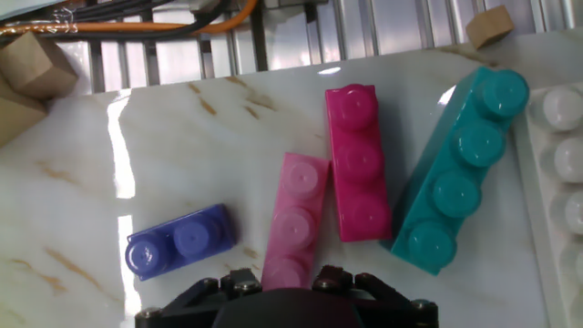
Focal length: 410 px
1. Let me know the depth of the spot at pixel (77, 151). Measure in cm. Reply in plain English.
The camera is separated from the spot at pixel (77, 151) by 29.4 cm.
2. The spot at pixel (213, 47) to the spot at pixel (71, 279), how far in cm? Reply in plain English.
The direct distance between the spot at pixel (213, 47) and the spot at pixel (71, 279) works out to 19.0 cm.
3. Give the depth of the spot at pixel (71, 279) relative to the camera. Measure in cm. Reply in plain English.
The distance between the lens and the spot at pixel (71, 279) is 28.7 cm.
4. Work out how far the spot at pixel (170, 112) is from the spot at pixel (181, 143). Measure in cm. Reply in plain English.
The distance of the spot at pixel (170, 112) from the spot at pixel (181, 143) is about 2.4 cm.
5. Could you estimate how far the spot at pixel (213, 47) is from the camera in cm? Reply in plain English.
The spot at pixel (213, 47) has a depth from the camera of 29.9 cm.
